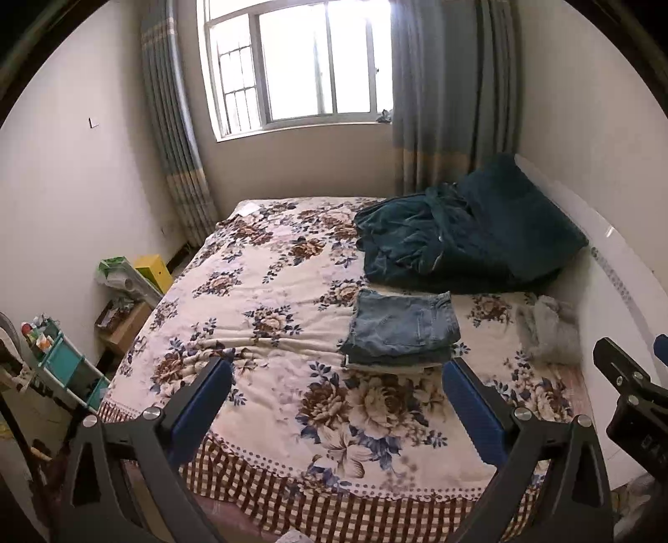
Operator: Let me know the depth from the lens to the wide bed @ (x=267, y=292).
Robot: approx. 988mm
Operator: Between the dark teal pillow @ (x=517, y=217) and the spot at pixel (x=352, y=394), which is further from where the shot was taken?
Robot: the dark teal pillow @ (x=517, y=217)
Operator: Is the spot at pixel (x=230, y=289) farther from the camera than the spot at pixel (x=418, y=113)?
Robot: no
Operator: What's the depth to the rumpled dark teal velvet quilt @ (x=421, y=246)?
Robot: approx. 955mm
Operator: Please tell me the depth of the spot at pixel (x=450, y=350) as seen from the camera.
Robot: approx. 630mm
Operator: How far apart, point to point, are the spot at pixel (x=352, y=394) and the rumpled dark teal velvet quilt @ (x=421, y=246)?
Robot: approx. 611mm
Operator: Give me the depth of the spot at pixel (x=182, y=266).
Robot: approx. 2061mm
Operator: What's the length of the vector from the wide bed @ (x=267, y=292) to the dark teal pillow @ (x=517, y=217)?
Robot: approx. 1084mm
